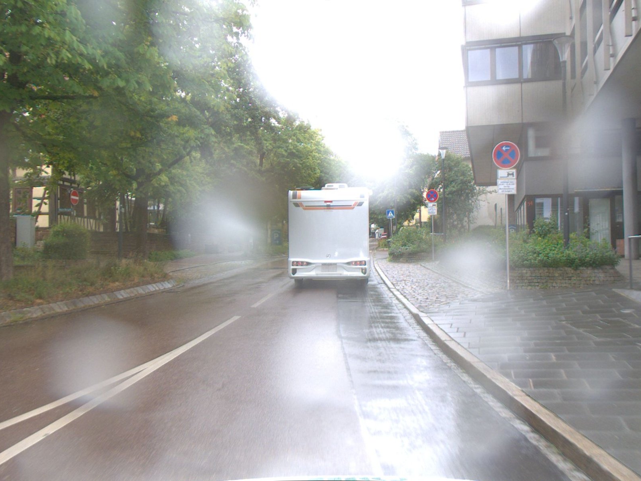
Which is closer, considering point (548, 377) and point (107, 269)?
point (548, 377)

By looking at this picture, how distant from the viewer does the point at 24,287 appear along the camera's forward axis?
13.3 m

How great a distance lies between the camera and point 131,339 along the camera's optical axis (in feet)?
30.2

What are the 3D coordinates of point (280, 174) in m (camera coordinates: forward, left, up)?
(43.46, 2.71, 4.19)

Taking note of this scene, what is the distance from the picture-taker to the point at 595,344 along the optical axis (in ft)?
25.8

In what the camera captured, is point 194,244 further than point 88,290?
Yes

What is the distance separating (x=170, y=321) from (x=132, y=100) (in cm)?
739

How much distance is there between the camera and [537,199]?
28.2 m

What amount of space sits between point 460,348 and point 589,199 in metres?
21.9

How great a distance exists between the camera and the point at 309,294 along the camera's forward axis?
15489mm

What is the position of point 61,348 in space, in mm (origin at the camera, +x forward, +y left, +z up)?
(8497, 3387, -1348)

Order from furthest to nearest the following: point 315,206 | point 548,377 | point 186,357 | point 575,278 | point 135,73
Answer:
point 315,206
point 575,278
point 135,73
point 186,357
point 548,377

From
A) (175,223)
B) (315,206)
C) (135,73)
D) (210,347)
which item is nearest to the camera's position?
(210,347)

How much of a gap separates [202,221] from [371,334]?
32.6 m

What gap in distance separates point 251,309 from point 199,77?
5.20 meters

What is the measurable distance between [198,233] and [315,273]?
28.4m

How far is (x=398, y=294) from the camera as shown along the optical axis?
50.0 ft

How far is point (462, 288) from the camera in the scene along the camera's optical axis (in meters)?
15.6

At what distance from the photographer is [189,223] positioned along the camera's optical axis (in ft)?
156

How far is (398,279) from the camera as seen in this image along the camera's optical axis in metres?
19.4

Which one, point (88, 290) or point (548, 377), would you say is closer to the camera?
point (548, 377)

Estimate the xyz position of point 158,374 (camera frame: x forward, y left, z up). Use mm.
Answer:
(6897, 1721, -1356)

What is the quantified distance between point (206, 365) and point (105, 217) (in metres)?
33.9
